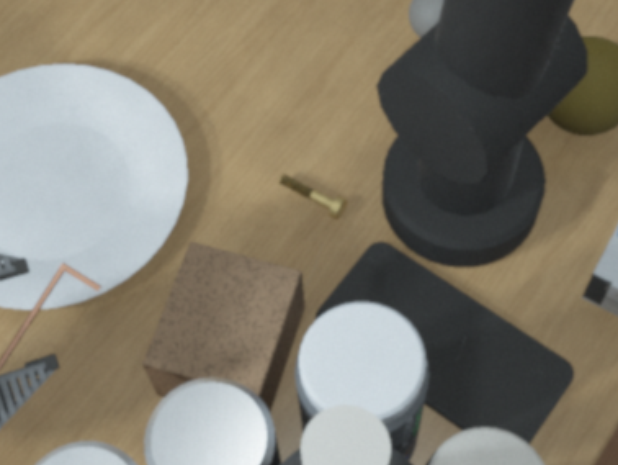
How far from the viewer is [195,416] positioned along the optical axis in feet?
1.852

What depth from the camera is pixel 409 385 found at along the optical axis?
55.8 cm

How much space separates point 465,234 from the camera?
2.302ft

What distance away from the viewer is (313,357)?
0.566 metres

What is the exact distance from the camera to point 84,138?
0.779m

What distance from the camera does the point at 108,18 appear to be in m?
0.829

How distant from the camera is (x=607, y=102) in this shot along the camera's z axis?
28.35 inches
